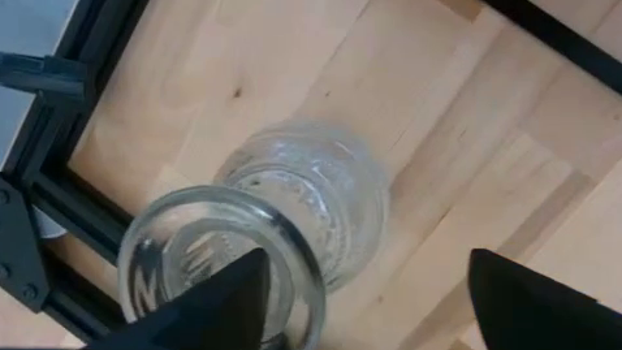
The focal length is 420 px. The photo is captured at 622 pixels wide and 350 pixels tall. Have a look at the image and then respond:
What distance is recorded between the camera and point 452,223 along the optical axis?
0.212m

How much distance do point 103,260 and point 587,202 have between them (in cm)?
26.9

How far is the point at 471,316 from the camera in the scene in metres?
0.217

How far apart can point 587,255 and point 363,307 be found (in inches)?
4.59

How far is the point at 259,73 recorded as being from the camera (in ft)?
0.730

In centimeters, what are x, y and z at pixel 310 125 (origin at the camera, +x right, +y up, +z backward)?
(0.0, 2.6, -22.1)

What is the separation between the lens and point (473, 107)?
0.202 metres

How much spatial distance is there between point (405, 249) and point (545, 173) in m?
0.078

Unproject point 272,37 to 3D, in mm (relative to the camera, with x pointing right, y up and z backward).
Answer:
(-19, 70, -218)

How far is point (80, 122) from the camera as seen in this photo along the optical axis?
244 mm

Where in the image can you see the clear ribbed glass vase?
(298, 207)

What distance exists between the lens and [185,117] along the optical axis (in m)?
0.236

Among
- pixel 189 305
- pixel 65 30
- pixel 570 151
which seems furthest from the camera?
pixel 65 30

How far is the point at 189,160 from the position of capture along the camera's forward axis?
0.239m

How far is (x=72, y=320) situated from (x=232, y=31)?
0.636 feet

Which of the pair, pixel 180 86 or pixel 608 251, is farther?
pixel 180 86

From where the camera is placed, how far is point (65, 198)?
24.0 centimetres

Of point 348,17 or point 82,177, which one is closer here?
point 348,17
